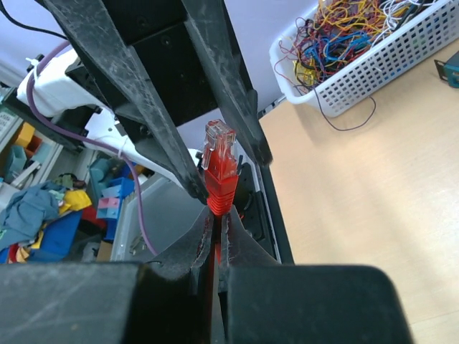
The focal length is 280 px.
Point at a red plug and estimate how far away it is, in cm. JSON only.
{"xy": [219, 164], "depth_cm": 11.0}
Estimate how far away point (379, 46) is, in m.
0.398
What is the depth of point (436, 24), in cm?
39.4
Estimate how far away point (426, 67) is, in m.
0.449
